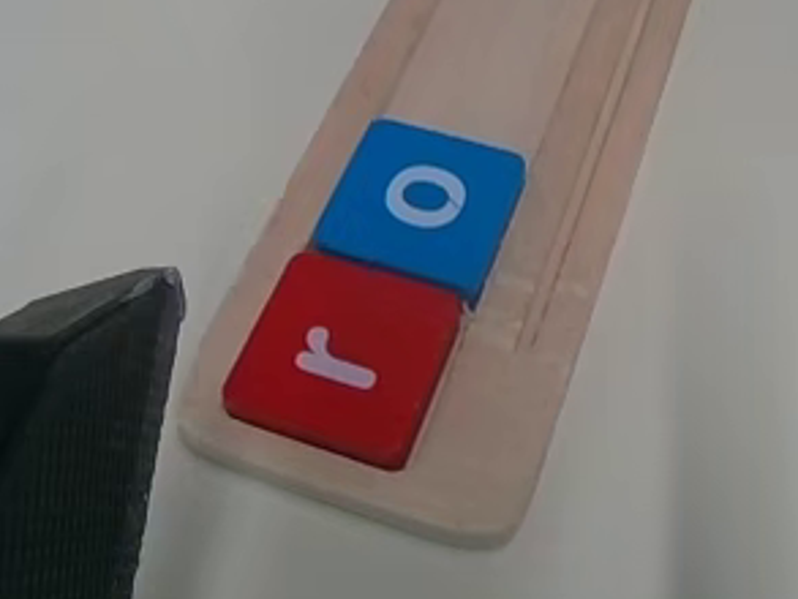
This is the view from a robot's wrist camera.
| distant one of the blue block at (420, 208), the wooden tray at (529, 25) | The wooden tray. |
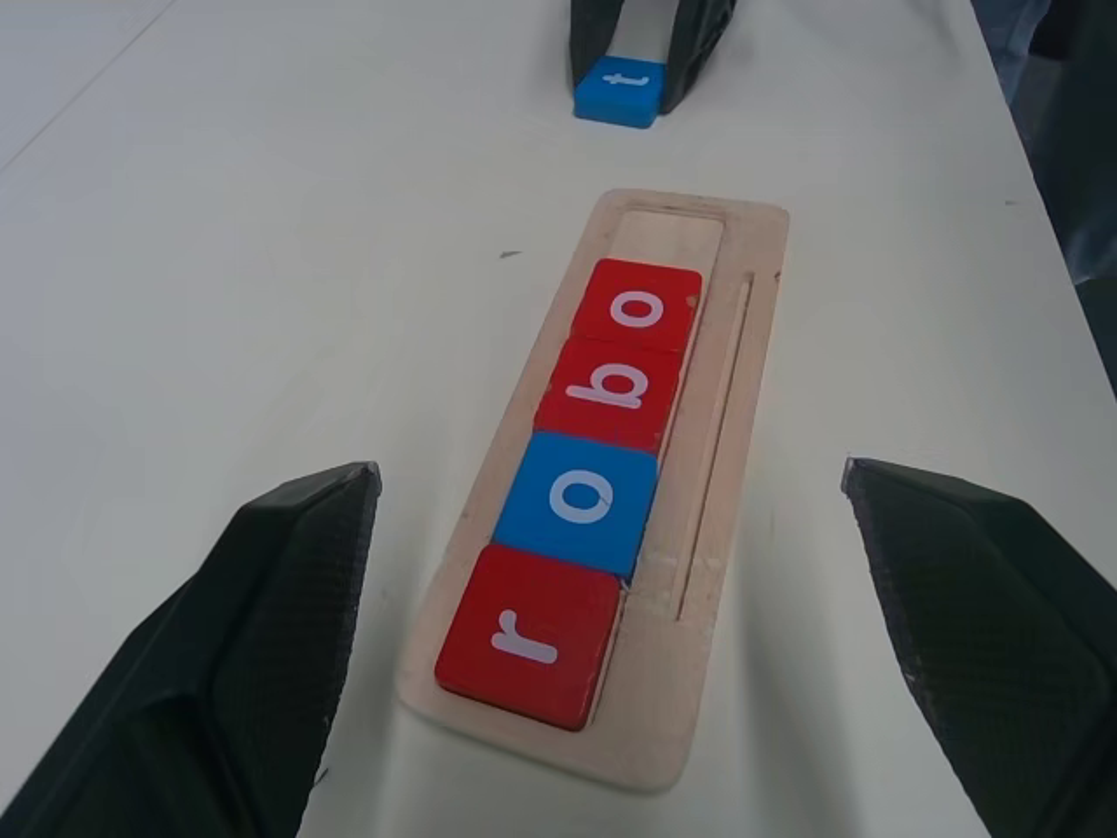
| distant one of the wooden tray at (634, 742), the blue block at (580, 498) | The blue block. |
